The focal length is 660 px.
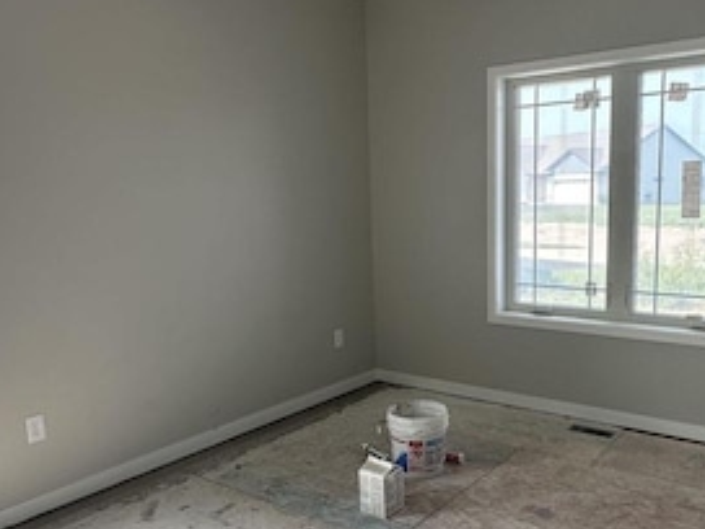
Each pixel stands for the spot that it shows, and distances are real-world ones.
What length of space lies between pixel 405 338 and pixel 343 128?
148 cm

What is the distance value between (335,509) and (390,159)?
2434 mm

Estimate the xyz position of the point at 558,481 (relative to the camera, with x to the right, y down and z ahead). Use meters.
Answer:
(0.97, 1.02, 2.94)

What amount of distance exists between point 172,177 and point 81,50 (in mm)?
680

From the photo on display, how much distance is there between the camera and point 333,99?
14.0ft

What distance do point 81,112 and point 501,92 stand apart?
227cm

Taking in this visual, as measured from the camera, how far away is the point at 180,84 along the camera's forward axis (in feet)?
11.2

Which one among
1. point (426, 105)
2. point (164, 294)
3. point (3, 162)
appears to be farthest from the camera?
point (426, 105)

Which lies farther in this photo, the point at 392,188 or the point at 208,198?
the point at 392,188

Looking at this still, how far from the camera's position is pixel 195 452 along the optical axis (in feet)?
11.6

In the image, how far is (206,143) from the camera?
140 inches

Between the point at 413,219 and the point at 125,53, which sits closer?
the point at 125,53

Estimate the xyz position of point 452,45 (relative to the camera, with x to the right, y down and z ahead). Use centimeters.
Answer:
(63, -132, 405)

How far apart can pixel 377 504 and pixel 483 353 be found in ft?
5.49

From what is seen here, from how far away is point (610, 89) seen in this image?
11.6 feet

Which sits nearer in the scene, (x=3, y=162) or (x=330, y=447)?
(x=3, y=162)

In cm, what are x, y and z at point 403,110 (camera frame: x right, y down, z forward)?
(36, -99, 434)

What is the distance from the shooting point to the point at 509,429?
3.61m

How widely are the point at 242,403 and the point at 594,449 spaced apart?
1961 mm

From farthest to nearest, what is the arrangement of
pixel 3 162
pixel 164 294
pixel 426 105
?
pixel 426 105, pixel 164 294, pixel 3 162

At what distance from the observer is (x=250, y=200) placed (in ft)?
12.5

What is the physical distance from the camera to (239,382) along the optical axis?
3780mm

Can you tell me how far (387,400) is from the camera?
424cm
